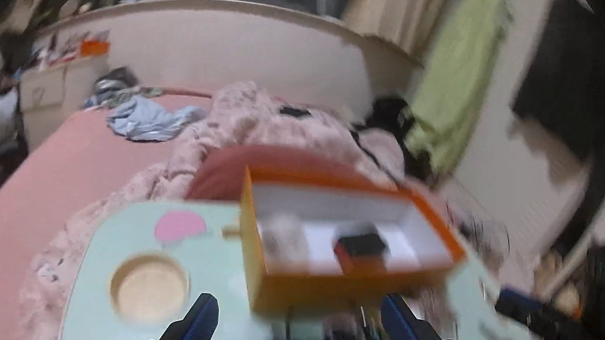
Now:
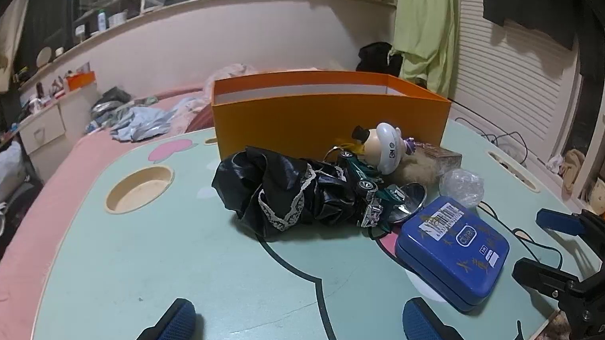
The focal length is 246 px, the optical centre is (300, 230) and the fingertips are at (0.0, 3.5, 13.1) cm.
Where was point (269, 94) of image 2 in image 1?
[301, 200]
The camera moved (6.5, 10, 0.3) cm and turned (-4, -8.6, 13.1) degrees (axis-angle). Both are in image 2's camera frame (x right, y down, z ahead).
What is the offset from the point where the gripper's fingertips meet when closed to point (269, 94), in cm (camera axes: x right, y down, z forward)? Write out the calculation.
Match in image 1: (301, 200)
Lens distortion: too large to triangulate
Estimated depth ~ 25.5 cm
Right of the camera ~ -3.6 cm
Down from the camera ~ -16.0 cm
From the fingertips = (right, down, depth) - fingertips = (-3.6, -16.0, 25.5) - (0.0, 3.5, 13.1) = (-3.6, -19.5, 12.4) cm
Between the fingers? no
